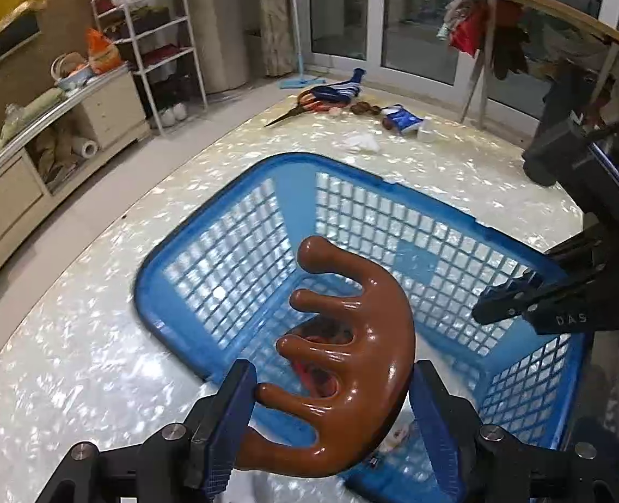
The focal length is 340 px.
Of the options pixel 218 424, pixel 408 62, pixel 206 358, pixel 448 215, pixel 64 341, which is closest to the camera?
pixel 218 424

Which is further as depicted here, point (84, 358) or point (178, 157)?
point (178, 157)

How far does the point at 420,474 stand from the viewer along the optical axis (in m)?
0.218

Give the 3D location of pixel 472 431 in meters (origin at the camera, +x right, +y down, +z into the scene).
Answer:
(0.041, 0.045, 0.069)

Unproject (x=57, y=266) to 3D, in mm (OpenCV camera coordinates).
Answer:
(-983, 29, 1031)

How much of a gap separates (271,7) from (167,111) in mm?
817

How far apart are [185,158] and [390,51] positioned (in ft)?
4.090

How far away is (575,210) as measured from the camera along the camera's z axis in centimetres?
40.2

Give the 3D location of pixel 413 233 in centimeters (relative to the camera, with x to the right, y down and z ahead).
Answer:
(8.0, -1.5, 25.1)

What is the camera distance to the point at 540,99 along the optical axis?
1265 millimetres

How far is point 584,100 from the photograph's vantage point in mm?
313

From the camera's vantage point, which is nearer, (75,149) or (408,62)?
(75,149)

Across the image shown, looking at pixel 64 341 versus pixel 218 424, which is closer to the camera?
pixel 218 424

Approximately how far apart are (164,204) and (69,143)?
1.419 metres

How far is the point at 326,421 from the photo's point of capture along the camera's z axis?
4.13 inches

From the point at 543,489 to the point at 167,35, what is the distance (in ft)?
7.195

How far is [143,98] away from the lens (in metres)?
1.427

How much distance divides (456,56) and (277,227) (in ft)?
5.555

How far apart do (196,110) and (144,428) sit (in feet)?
5.745

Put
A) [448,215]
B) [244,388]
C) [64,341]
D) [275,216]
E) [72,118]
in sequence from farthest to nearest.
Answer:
[72,118] > [64,341] > [275,216] > [448,215] > [244,388]

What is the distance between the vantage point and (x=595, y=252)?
6.20 inches

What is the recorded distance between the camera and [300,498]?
0.713 ft

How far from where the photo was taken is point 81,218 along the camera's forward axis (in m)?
1.186
